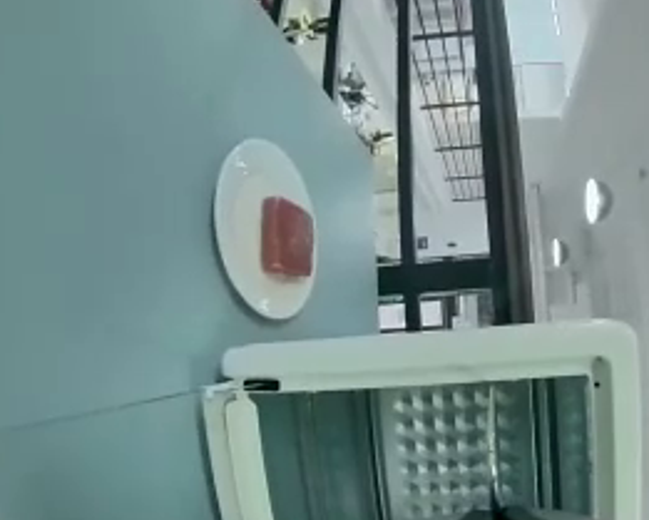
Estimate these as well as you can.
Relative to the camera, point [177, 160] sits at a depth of 25.9 centimetres.
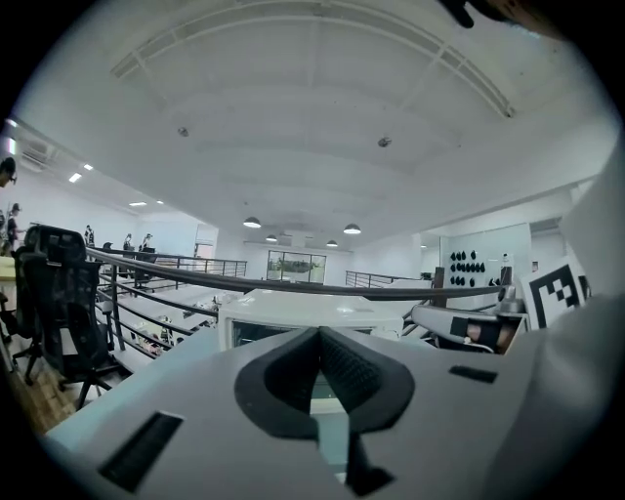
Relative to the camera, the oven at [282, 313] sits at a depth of 30.6 centimetres.
